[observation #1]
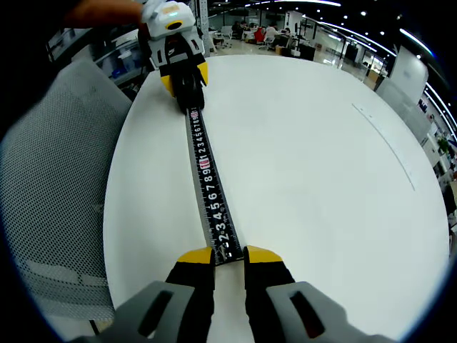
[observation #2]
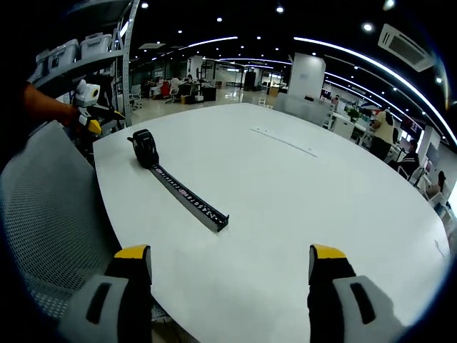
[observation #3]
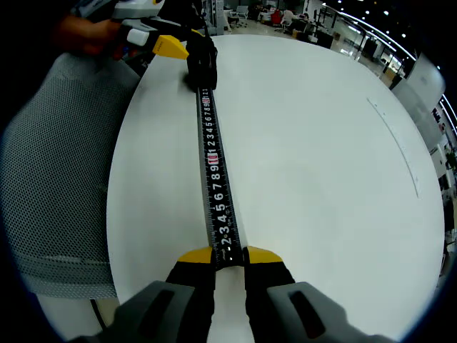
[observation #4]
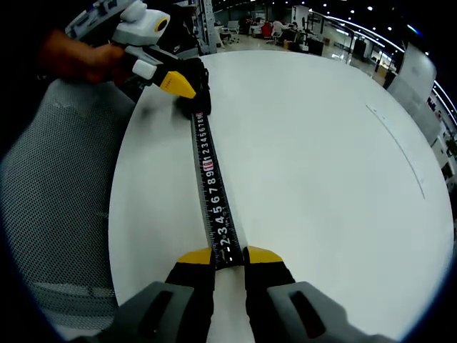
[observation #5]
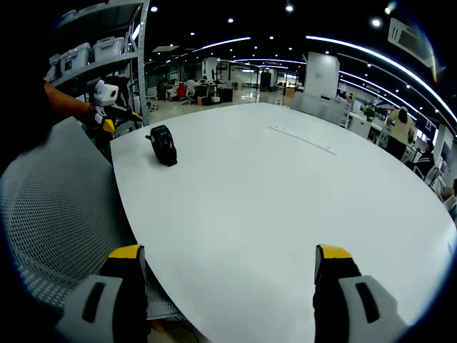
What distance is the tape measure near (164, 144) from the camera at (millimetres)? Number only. 331
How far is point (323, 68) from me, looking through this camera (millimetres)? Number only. 3706
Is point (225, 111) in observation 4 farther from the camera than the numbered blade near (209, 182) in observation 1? yes
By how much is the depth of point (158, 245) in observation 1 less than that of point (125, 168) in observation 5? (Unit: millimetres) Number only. 207
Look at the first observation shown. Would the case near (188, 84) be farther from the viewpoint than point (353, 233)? yes
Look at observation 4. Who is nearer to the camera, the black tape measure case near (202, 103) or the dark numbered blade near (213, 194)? dark numbered blade
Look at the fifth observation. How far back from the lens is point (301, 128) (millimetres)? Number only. 630
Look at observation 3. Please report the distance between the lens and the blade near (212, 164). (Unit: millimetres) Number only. 147
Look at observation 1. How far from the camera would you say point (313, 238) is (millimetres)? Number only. 130
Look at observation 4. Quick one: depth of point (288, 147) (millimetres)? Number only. 183
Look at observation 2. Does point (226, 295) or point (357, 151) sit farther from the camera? point (357, 151)
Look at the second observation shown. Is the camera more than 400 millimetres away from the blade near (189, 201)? no
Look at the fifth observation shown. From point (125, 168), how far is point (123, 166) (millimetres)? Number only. 18
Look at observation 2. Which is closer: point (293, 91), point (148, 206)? point (148, 206)
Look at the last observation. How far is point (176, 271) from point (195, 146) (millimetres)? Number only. 345
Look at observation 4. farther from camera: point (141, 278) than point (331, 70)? no
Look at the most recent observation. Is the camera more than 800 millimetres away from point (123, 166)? no
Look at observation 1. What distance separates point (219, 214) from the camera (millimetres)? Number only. 133
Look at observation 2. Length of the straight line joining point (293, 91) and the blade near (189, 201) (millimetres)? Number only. 6099
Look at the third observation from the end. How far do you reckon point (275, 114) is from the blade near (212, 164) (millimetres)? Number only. 119
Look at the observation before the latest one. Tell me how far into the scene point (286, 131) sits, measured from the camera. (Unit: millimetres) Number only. 198
